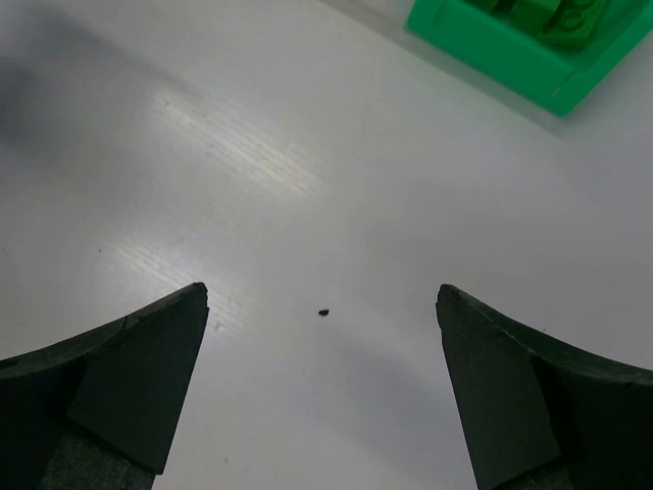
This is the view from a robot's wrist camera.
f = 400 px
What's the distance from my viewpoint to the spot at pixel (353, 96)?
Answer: 11.5 inches.
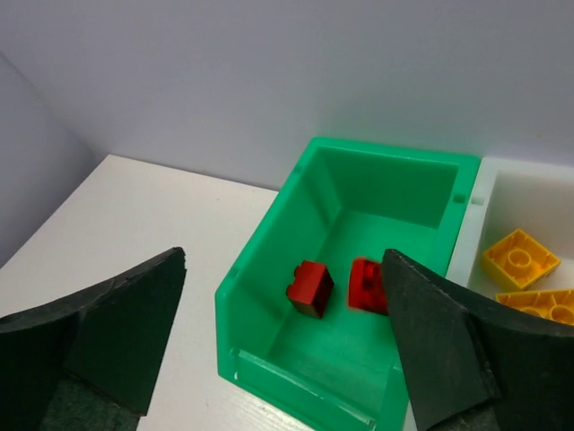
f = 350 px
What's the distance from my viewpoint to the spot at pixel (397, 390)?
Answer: 6.4 inches.
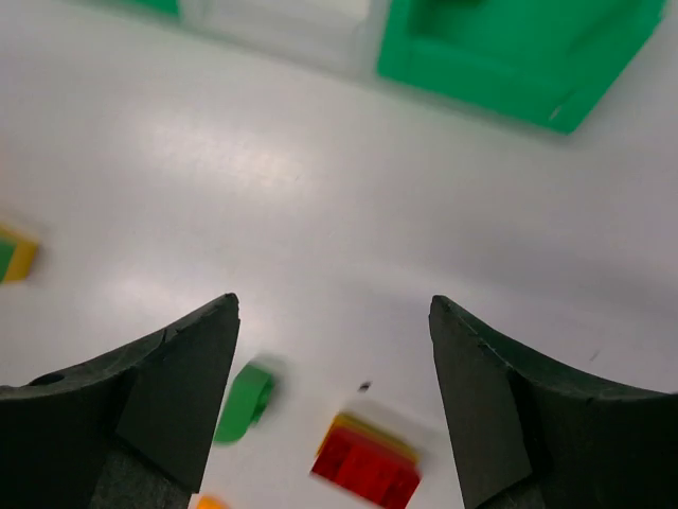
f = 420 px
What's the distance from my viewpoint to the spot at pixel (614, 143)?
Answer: 10.5 inches.
